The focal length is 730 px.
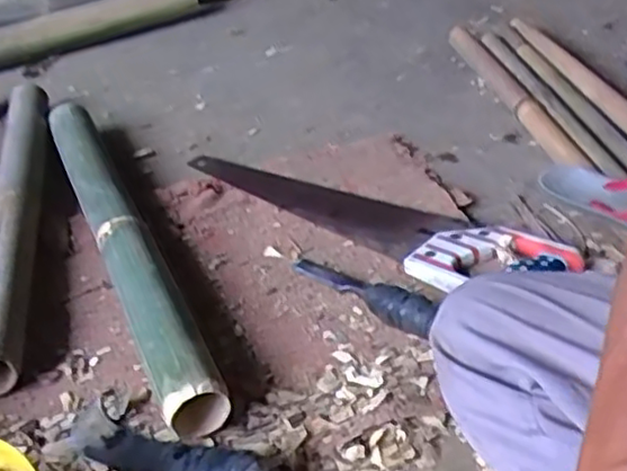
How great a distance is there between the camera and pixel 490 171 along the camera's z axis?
890mm

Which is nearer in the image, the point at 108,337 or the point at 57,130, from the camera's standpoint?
the point at 108,337

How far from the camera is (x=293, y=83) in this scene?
114.3cm

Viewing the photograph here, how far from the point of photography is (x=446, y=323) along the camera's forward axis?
0.460 metres

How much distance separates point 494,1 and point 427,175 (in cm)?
54.3

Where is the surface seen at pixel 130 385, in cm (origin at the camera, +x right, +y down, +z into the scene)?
(-16.5, 13.5, 66.5)

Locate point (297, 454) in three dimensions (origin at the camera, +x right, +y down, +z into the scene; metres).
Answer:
(-0.013, 0.175, 0.587)

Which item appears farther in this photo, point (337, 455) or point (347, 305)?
point (347, 305)

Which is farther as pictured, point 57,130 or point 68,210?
point 57,130

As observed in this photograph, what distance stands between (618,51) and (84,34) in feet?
3.121

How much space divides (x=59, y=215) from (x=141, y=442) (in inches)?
14.76

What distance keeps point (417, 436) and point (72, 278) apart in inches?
16.35

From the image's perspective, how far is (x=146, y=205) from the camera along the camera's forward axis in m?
0.888

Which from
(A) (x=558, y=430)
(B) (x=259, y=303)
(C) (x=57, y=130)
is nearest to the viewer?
(A) (x=558, y=430)

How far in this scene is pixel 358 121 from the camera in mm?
1023

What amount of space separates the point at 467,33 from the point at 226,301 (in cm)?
63.3

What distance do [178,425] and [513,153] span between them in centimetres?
55.0

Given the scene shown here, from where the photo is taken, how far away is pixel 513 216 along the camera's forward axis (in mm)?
815

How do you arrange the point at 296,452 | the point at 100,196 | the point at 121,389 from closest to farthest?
the point at 296,452 < the point at 121,389 < the point at 100,196

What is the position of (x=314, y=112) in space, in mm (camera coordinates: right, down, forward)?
(2, -176, 1047)

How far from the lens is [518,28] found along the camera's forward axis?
1145 mm

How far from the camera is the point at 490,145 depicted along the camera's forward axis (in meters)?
0.944

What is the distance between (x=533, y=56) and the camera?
41.37 inches
